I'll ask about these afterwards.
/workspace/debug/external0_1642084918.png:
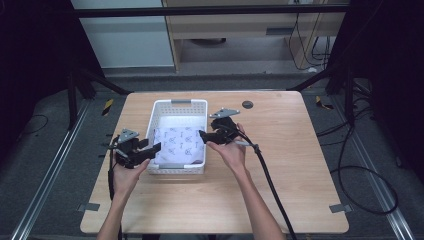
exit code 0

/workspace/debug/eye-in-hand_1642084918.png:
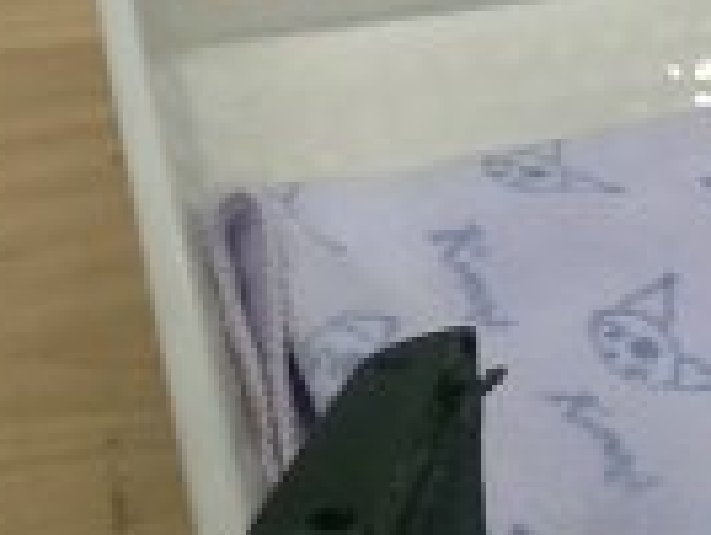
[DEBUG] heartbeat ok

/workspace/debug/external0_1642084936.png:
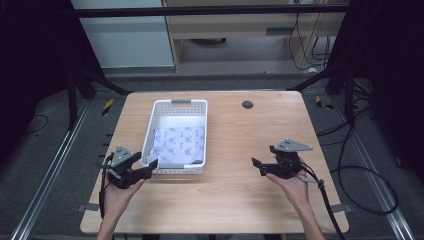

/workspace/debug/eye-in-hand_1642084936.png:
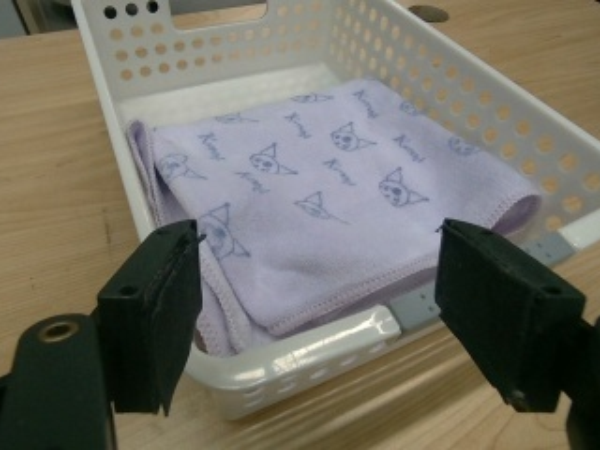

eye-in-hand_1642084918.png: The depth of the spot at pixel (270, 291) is 8.3 in.
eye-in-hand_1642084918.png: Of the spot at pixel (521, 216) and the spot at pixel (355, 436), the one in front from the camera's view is the spot at pixel (355, 436).
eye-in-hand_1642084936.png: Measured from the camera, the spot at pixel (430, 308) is 5.2 in away.
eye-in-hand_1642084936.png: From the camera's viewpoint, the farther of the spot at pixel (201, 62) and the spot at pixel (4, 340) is the spot at pixel (201, 62).
